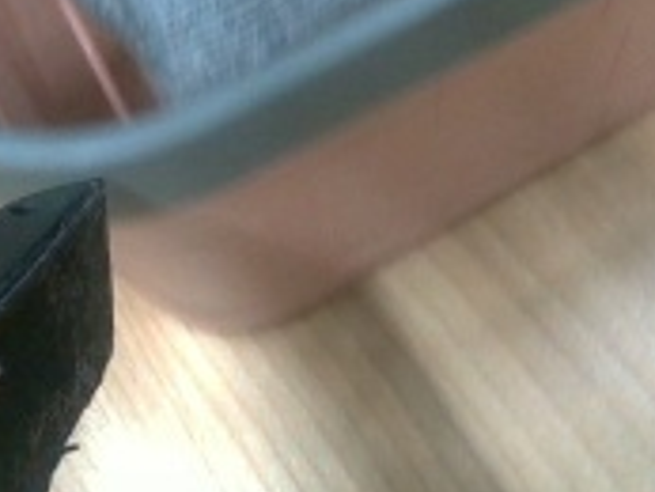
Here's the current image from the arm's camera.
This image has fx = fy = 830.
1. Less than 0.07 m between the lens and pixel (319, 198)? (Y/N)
N.
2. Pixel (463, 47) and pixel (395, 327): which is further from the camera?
pixel (395, 327)
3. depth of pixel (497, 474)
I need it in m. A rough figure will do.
0.16
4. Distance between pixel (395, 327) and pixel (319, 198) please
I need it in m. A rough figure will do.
0.05
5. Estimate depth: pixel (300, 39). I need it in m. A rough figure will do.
0.14
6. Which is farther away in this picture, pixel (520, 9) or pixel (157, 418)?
pixel (157, 418)
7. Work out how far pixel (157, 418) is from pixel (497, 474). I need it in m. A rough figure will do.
0.07
